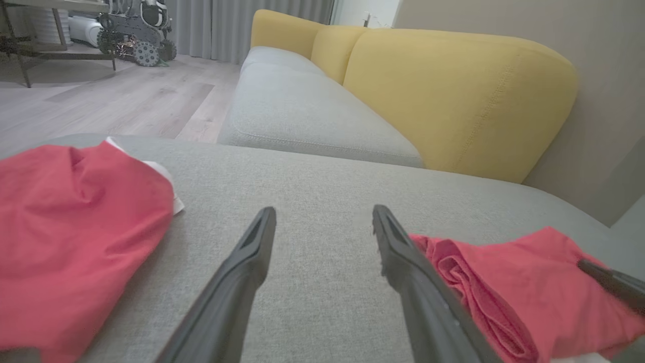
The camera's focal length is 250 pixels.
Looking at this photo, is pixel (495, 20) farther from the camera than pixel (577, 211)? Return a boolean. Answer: true
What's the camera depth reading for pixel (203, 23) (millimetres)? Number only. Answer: 2876
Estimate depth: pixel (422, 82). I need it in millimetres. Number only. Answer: 818
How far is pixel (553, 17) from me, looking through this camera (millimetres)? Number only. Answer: 720
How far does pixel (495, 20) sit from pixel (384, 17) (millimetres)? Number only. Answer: 1029
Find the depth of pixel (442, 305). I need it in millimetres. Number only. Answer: 63
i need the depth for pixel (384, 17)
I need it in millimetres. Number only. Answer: 1734
